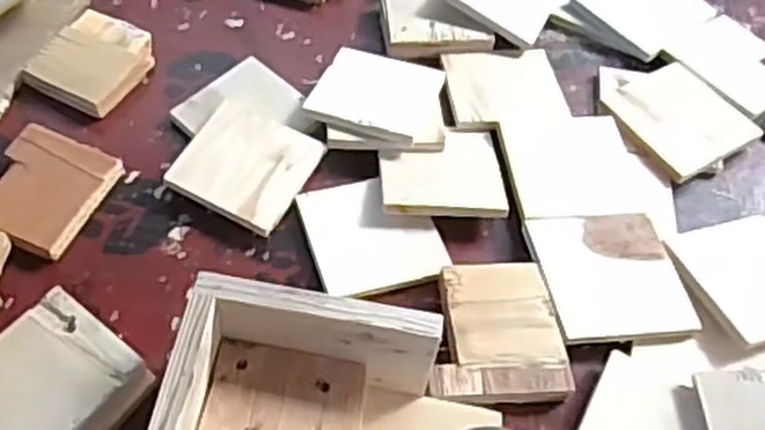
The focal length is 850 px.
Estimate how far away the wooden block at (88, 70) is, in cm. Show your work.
Endpoints: (56, 100), (134, 25)
Actual size ≈ 9.2 cm
Apparent size = √((134 - 56)² + (100 - 25)²) = 108 px
Depth = focal length × actual size / apparent size = 850 × 9.2 / 108 = 72.4 cm
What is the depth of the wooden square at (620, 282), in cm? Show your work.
Endpoints: (523, 222), (699, 329)
Actual size ≈ 14.1 cm
Apparent size = √((699 - 523)² + (329 - 222)²) = 206 px
Depth = focal length × actual size / apparent size = 850 × 14.1 / 206 = 58.2 cm
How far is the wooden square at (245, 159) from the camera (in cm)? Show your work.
Endpoints: (192, 137), (299, 193)
Actual size ≈ 9.0 cm
Apparent size = √((299 - 192)² + (193 - 137)²) = 121 px
Depth = focal length × actual size / apparent size = 850 × 9.0 / 121 = 63.2 cm
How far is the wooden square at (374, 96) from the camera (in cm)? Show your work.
Endpoints: (309, 92), (441, 124)
Actual size ≈ 10.9 cm
Apparent size = √((441 - 309)² + (124 - 92)²) = 136 px
Depth = focal length × actual size / apparent size = 850 × 10.9 / 136 = 68.1 cm
